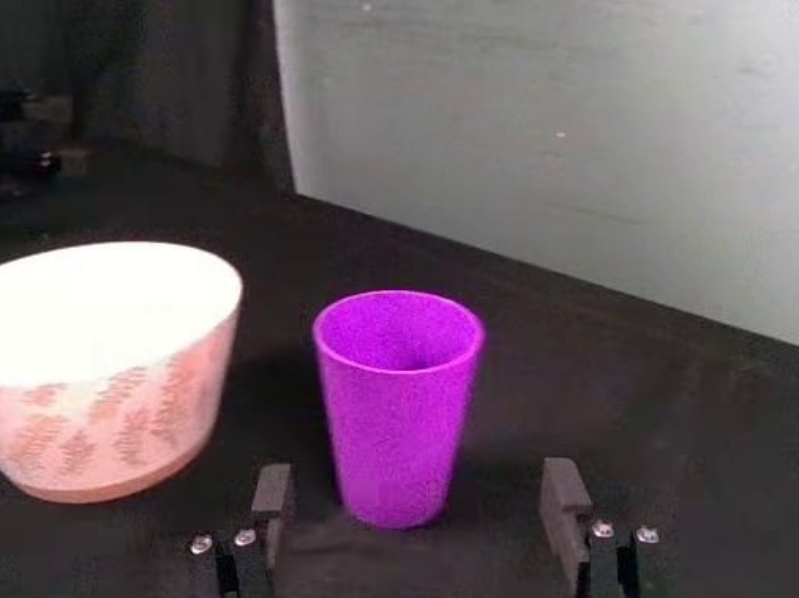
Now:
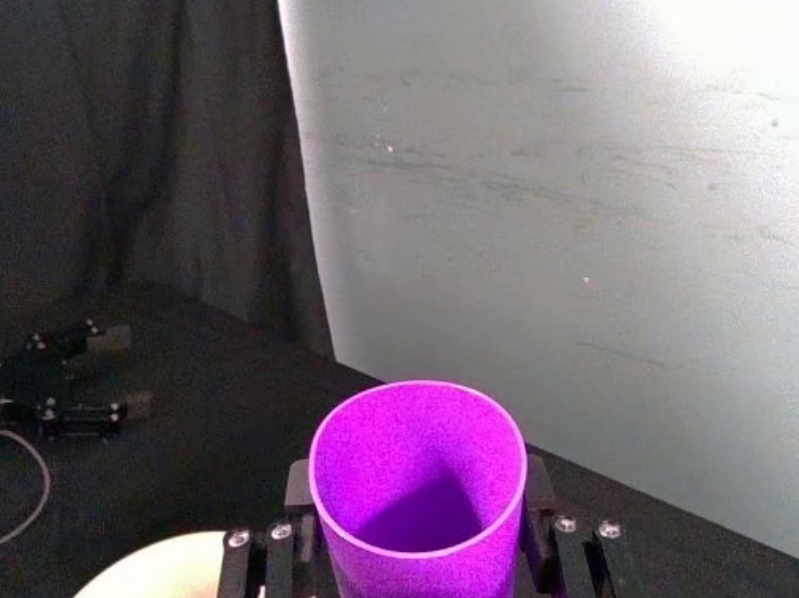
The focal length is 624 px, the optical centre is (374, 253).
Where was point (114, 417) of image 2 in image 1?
[45, 163]
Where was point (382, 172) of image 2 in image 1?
[358, 34]
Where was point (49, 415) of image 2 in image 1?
out of view
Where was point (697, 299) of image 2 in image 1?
[671, 146]
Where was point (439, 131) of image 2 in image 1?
out of view
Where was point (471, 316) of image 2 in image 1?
[442, 184]
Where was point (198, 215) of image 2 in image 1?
[164, 74]
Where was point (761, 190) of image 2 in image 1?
[746, 20]
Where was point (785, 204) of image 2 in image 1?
[769, 34]
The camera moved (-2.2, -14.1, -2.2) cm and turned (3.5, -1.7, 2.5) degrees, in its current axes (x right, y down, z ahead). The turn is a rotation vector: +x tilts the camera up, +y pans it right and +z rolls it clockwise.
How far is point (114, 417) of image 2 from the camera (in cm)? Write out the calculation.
In image 1: (45, 163)
Lens distortion: small
Without the rotation = (45, 163) rotated by (-3.5, 1.7, -2.5) degrees = (68, 216)
Parallax in y = 216 − 417 = -201 px
Pixels from centre = 216 − 253 = -37 px
Depth = (focal length × move down − pixels from centre × move ahead) ÷ parallax = (624 × (-14.1) − (-37) × (-2.2)) ÷ (-201) = (-8798.4 − 81.4) ÷ (-201) = -8879.8 ÷ (-201) = 44.2 cm
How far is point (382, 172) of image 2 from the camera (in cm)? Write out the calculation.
In image 1: (358, 34)
Lens distortion: small
Without the rotation = (358, 34) rotated by (-3.5, 1.7, -2.5) degrees = (368, 77)
Parallax in y = 77 − 172 = -95 px
Pixels from centre = 77 − 253 = -176 px
Depth = (focal length × move down − pixels from centre × move ahead) ÷ parallax = (624 × (-14.1) − (-176) × (-2.2)) ÷ (-95) = (-8798.4 − 387.2) ÷ (-95) = -9185.6 ÷ (-95) = 96.7 cm
